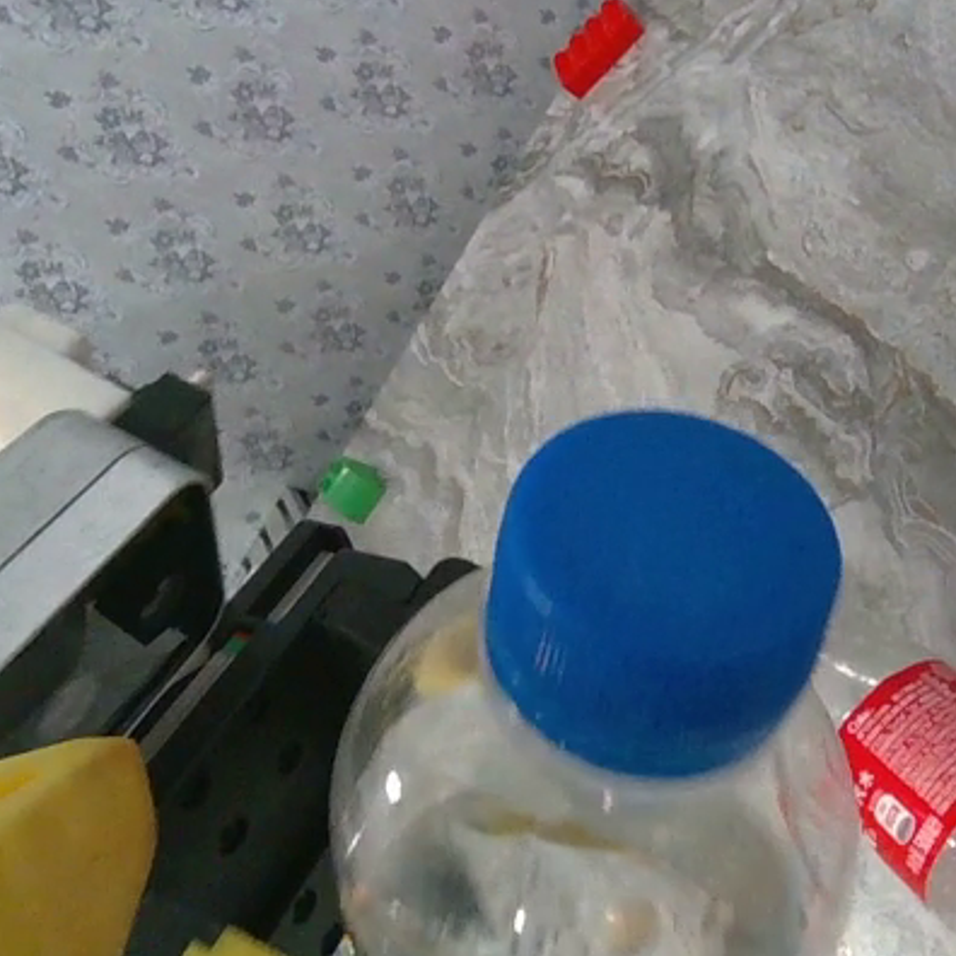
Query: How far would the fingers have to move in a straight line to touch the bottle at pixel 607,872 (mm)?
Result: Approximately 10 mm.
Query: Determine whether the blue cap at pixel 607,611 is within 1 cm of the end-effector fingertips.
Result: No.
